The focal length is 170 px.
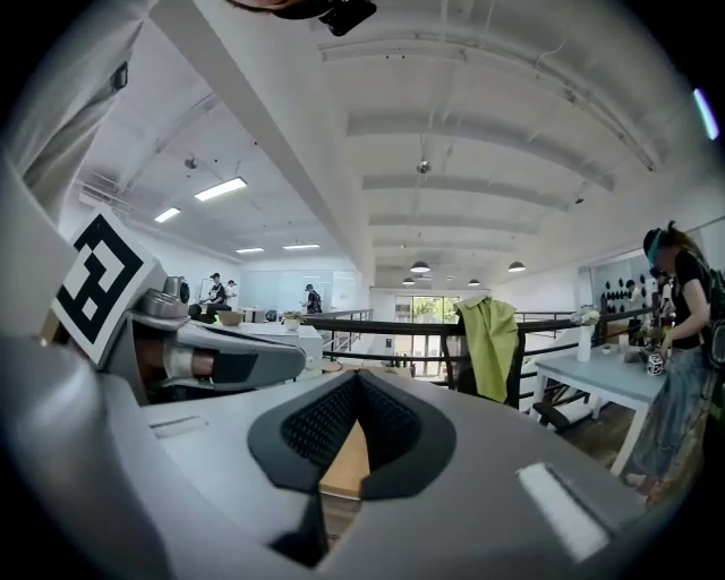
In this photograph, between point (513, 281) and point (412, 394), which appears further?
point (513, 281)

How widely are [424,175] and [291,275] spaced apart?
16.369ft

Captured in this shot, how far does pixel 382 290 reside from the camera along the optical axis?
6186 mm

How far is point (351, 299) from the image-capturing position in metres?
5.714

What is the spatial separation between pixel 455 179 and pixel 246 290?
23.029 ft

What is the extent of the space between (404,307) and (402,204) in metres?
3.467

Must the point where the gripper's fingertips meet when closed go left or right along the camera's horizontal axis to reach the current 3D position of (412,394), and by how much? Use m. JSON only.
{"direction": "right", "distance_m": 0.031}

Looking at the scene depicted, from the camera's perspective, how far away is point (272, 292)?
5.537m

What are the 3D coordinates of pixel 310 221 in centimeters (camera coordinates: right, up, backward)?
(-147.1, 187.0, -470.4)

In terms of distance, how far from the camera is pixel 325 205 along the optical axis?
5.624 feet

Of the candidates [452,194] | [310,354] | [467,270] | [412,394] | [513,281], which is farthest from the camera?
[467,270]

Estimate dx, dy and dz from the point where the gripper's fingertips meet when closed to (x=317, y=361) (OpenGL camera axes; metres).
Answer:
(-0.138, -0.199, -0.423)

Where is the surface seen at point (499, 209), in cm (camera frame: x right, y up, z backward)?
(335.1, 187.5, -331.7)

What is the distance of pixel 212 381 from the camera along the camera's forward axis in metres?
0.072

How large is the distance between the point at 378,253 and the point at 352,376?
239.77 inches

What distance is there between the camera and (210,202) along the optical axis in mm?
3182

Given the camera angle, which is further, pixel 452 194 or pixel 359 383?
pixel 452 194

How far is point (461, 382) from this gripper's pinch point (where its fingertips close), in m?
1.018

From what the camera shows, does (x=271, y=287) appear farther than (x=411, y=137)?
Yes

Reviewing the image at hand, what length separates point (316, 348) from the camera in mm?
533

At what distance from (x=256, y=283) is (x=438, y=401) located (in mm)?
6751

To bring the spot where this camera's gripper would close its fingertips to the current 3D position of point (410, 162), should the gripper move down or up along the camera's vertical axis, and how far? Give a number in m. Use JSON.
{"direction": "up", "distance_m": 2.204}

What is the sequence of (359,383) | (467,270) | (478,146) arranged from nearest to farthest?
(359,383)
(478,146)
(467,270)

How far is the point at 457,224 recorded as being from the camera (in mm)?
4092

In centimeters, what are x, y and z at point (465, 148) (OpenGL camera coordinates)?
(164.0, 217.3, -204.1)

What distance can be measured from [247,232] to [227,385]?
20.906ft

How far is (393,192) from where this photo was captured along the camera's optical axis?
134.00 inches
